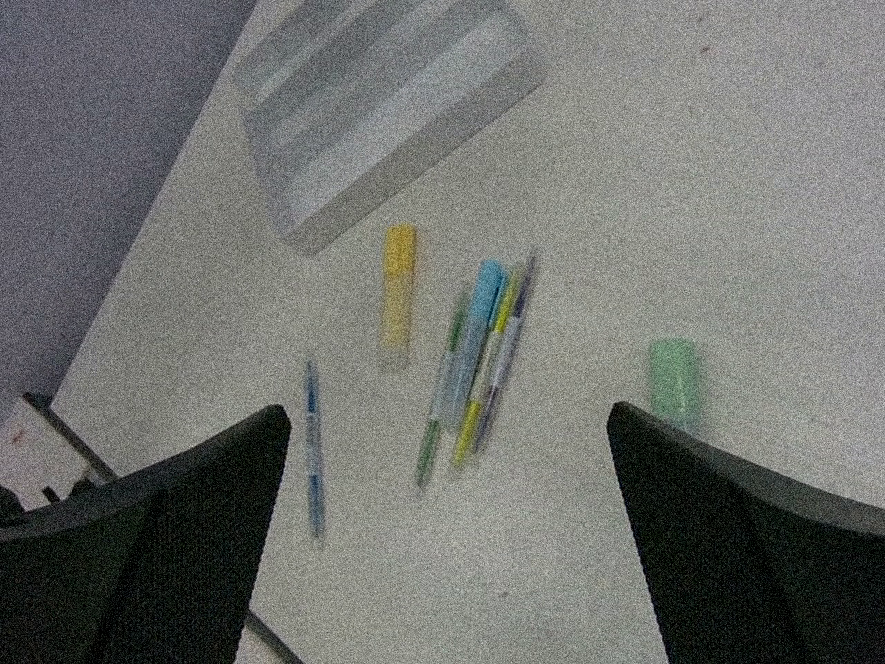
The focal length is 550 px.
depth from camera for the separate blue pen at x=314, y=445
Approximately 41.4 centimetres
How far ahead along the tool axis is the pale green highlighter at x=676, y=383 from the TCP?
Approximately 8.9 centimetres
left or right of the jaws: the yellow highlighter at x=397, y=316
Left
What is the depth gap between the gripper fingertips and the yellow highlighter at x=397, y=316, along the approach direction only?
Approximately 19.3 centimetres
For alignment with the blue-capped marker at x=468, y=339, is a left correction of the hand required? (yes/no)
No
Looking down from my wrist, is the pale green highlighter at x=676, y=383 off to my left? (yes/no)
No
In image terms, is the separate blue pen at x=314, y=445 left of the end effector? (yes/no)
Yes
